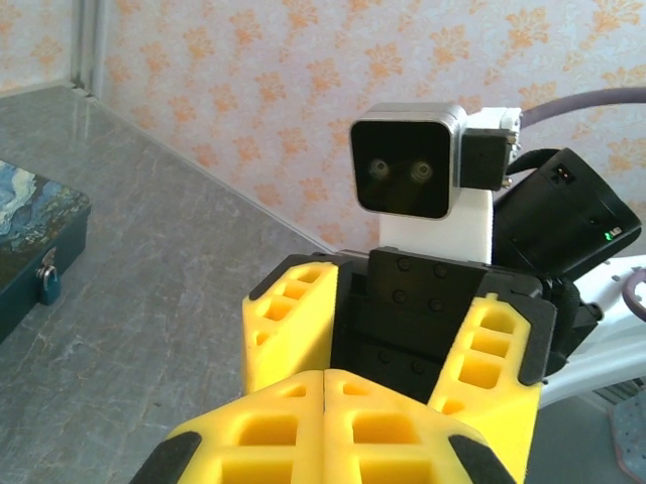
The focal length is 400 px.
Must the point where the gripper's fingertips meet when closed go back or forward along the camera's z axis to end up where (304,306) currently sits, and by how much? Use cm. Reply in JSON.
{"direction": "forward", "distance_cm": 5.3}

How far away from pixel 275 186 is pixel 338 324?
1.937 ft

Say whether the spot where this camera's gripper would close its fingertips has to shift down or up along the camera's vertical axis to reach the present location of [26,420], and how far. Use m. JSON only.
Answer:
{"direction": "down", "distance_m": 0.117}

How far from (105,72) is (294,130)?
1.276ft

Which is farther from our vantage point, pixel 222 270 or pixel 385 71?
pixel 385 71

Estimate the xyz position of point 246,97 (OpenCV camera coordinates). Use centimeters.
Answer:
(-12.2, -24.9, 67.5)

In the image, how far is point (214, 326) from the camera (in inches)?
18.82

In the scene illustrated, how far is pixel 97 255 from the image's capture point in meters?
0.475

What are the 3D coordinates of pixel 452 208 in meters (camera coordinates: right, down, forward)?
(0.056, -0.014, 0.164)

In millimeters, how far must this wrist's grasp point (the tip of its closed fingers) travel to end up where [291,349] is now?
50

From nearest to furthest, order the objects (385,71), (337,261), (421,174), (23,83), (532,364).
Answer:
1. (532,364)
2. (421,174)
3. (337,261)
4. (385,71)
5. (23,83)

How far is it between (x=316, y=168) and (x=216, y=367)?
1.276ft

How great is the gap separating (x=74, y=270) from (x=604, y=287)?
51.4cm

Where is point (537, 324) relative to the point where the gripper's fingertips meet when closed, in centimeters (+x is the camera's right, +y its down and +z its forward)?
(6.6, -1.0, 2.8)

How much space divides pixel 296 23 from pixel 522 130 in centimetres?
36.6

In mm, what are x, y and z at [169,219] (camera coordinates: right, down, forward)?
(-214, -34, 568)

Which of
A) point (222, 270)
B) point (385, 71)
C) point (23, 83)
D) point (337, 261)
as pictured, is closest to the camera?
point (337, 261)

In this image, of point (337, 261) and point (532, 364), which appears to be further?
point (337, 261)

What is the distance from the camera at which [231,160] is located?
750 millimetres

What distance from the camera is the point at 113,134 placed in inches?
25.41

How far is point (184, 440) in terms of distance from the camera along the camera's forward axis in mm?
62

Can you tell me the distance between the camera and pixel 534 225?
20.8cm

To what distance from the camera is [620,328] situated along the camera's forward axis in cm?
29.7

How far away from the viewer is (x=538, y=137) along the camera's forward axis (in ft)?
1.850

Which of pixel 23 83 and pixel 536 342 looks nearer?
pixel 536 342

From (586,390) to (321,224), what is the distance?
1.599ft

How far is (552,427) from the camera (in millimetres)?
591
